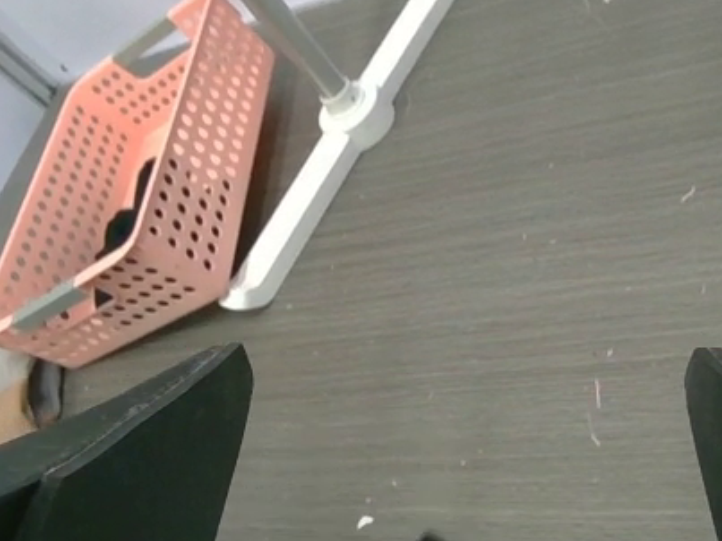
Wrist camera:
Looking at this photo, what's the depth of pixel x=156, y=303?
Options: 99.0 centimeters | 58.2 centimeters | 20.1 centimeters | 34.2 centimeters

58.2 centimeters

By what amount is pixel x=391, y=482 deeper than pixel x=192, y=531?
Options: 65.5 centimeters | 32.8 centimeters

32.8 centimeters

Can you tell me which is farther away, pixel x=326, y=154 or pixel x=712, y=249?
Options: pixel x=326, y=154 | pixel x=712, y=249

pixel x=326, y=154

Estimate how far from the lens pixel x=316, y=321 is.
Options: 56.0 centimeters | 87.6 centimeters | 35.8 centimeters | 137.1 centimeters

56.0 centimeters

Is pixel x=278, y=140 in excess of 30 centimeters from the lens?
Options: Yes | No

Yes

Distance, pixel x=278, y=140 to pixel x=712, y=249?
Options: 40.9 centimeters | 24.9 centimeters

40.9 centimeters

Pixel x=391, y=482 and pixel x=326, y=154: distance?
Options: 49.1 centimeters | 15.6 centimeters | 27.7 centimeters | 87.2 centimeters

27.7 centimeters

